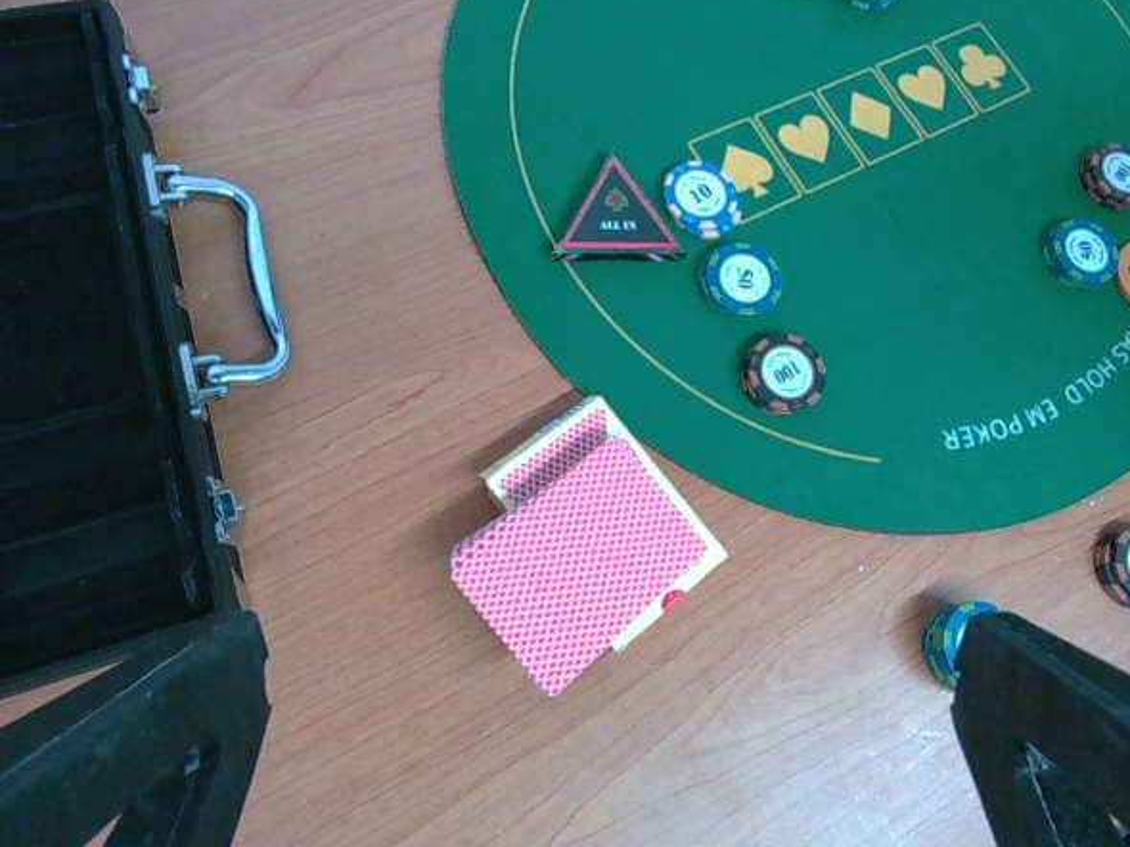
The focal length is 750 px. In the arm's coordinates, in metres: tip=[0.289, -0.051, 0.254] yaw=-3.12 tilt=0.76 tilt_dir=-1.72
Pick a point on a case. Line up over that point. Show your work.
Case: at (77, 349)
Going straight down, the gripper lands at: (526, 642)
Error right in the image ≈ -0.194 m
Error up in the image ≈ 0.118 m
Image right, in the arm's axes = (cos(yaw), sin(yaw)) = (cos(-3.12), sin(-3.12)) = (-1.000, -0.022)
Image up, in the arm's axes = (-sin(yaw), cos(yaw)) = (0.022, -1.000)
Move = error right * image right + error up * image up = -0.194 * (-1.000, -0.022) + 0.118 * (0.022, -1.000) = (0.197, -0.114) m
Goal = tip + move = (0.289, -0.051) + (0.197, -0.114) = (0.486, -0.165) m
Length of the move = sqrt(0.197^2 + (-0.114)^2) = 0.228 m
Lined up before moving (within 0.02 m)? 0.228 >= 0.02, so no
